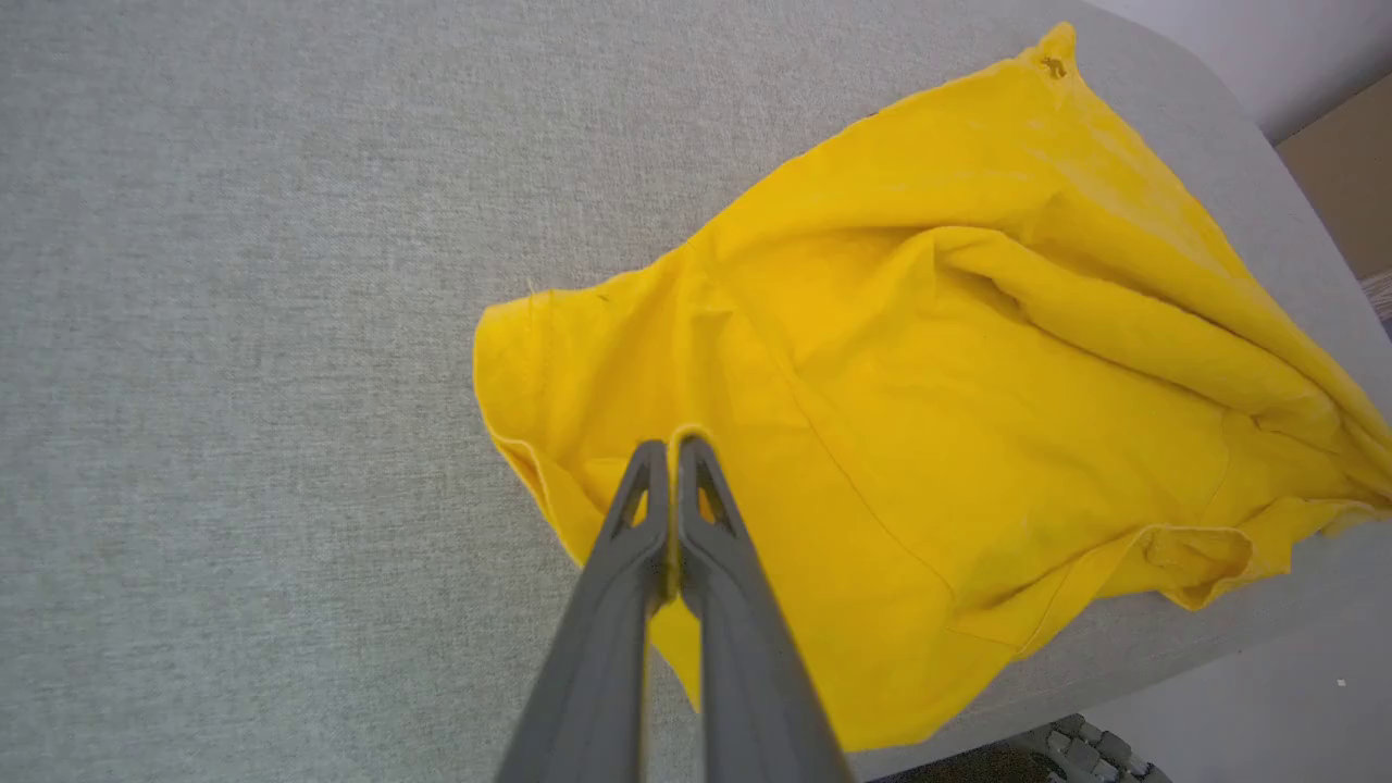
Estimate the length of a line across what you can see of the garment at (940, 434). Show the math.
Actual span ≈ 19.2 cm
Opposite edges: (801, 156), (1046, 643)
Span in the image = √((1046 - 801)² + (643 - 156)²) = 545 px
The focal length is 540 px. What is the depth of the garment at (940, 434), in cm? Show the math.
Depth = focal length × actual span / span in the image = 540 × 19.2 / 545 = 19.0 cm
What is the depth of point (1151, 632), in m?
0.217
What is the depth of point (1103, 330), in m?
0.213
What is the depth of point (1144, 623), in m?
0.216
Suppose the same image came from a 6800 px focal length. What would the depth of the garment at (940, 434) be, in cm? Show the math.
Depth = focal length × actual span / span in the image = 6800 × 19.2 / 545 = 239.6 cm
